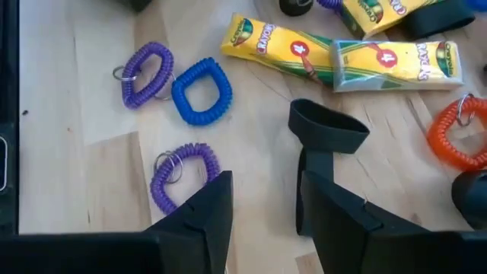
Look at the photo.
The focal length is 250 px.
Scanning this image right to left, as in Arabic, would you reach the yellow Crayola packet at [377, 65] after or before the centre?
Answer: Before.
To place a caption next to the yellow Crayola packet at [377, 65] inside the gap between the yellow Crayola packet at [377, 65] and the gripper, should it sit to the left or right of the yellow Crayola packet at [377, 65]?
Answer: Left.
